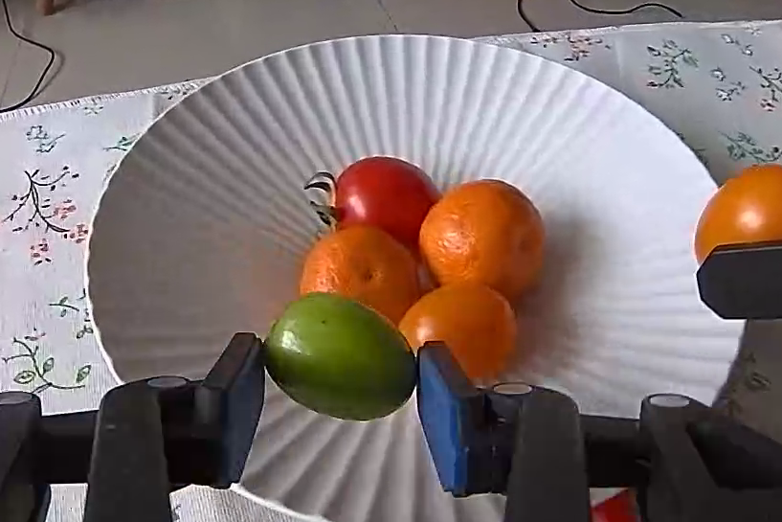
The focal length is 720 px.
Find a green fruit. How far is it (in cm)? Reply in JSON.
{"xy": [336, 353], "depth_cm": 14.7}
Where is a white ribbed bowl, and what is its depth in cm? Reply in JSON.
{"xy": [203, 237], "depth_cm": 23.9}
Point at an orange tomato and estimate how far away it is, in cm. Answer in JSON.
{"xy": [767, 202], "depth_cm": 15.0}
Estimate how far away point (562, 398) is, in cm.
10.1
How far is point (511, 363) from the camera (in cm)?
21.3
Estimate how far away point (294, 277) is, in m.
0.244
